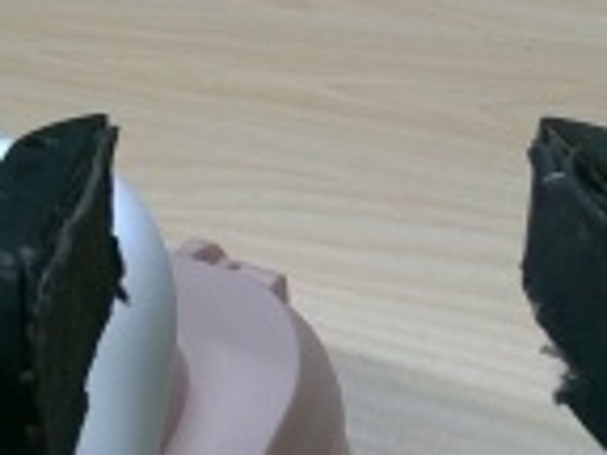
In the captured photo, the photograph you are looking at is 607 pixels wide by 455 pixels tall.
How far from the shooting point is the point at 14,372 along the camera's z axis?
0.073 meters

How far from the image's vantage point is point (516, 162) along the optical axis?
0.381m

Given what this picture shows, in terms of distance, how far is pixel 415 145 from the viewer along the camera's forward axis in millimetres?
399

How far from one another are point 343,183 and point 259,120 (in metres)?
0.061

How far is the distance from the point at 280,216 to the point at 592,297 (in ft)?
0.997

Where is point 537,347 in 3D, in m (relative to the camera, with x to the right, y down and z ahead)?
(0.080, 0.040, 0.328)

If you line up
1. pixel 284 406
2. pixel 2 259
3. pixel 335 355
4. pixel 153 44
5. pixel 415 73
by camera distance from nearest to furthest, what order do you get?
pixel 2 259 → pixel 284 406 → pixel 335 355 → pixel 415 73 → pixel 153 44

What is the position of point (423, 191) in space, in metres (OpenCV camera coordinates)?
(0.049, -0.016, 0.382)

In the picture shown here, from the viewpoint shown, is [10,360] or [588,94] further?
[588,94]

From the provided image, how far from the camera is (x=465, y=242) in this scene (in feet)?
1.186

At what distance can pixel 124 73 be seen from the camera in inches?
18.56

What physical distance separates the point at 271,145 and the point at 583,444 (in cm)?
18.5

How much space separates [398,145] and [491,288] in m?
0.084

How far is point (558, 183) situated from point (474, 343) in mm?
248

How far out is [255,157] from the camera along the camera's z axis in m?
0.413

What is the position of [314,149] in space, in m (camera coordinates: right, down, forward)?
(0.004, -0.036, 0.409)

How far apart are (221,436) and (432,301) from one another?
0.189m

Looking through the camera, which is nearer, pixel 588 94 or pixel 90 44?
pixel 588 94

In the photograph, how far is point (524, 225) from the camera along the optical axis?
35.7 cm

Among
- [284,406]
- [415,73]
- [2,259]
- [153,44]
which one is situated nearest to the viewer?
[2,259]

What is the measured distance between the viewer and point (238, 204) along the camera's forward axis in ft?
1.306

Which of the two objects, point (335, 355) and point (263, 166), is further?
point (263, 166)

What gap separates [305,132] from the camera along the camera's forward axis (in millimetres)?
417
